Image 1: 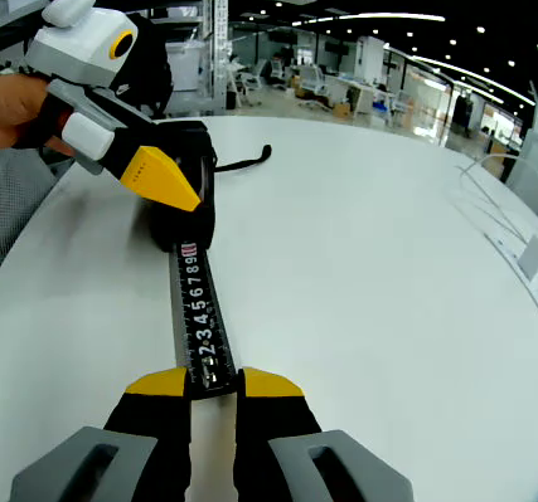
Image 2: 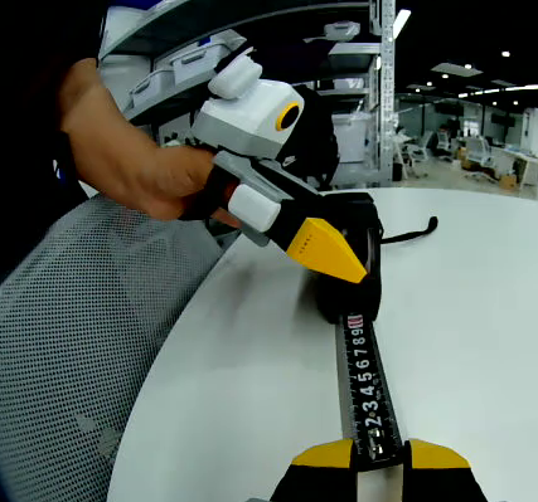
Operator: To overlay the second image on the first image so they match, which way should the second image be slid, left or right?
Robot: left
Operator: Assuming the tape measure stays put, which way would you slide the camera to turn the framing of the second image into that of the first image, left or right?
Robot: right
